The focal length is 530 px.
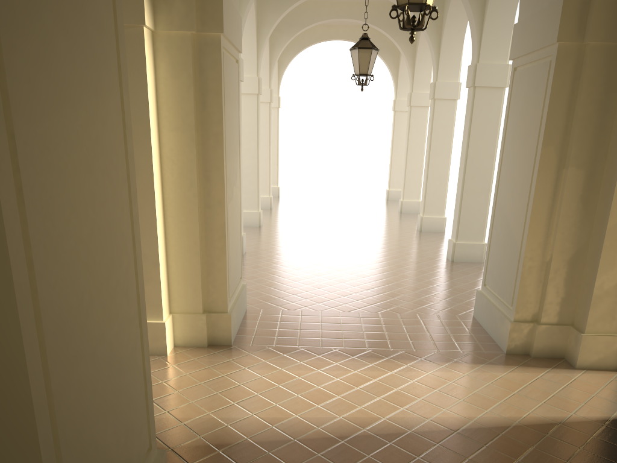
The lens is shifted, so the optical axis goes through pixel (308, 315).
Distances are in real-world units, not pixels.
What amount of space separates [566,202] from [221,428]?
15.0 ft

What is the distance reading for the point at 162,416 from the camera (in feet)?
16.5

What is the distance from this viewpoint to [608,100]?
570 centimetres

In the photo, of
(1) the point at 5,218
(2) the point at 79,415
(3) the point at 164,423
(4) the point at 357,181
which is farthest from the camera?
(4) the point at 357,181

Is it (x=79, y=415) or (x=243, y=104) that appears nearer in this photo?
(x=79, y=415)

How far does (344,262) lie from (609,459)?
7.39 m

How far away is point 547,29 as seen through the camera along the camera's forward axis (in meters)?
5.82

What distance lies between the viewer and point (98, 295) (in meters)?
2.63

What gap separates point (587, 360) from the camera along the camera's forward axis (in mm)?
6314

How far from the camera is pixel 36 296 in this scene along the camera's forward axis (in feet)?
6.74

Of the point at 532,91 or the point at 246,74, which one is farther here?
the point at 246,74

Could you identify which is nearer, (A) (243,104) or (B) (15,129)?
(B) (15,129)

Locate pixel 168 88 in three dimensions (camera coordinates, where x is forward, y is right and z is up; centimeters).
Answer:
(573, -152, 247)

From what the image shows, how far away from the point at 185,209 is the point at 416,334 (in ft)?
11.4

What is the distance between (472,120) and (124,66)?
9.34 m

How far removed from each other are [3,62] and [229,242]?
4876mm

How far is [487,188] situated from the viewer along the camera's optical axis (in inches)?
440

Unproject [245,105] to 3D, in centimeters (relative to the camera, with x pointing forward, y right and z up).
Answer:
(1429, -171, 568)

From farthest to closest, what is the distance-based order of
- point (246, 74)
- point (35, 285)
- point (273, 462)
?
point (246, 74) → point (273, 462) → point (35, 285)

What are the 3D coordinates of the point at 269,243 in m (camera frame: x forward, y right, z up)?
(13.08, -0.96, 1.80)

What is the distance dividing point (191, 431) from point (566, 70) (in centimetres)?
542

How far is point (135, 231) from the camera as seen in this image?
124 inches

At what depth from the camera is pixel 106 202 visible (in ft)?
8.83
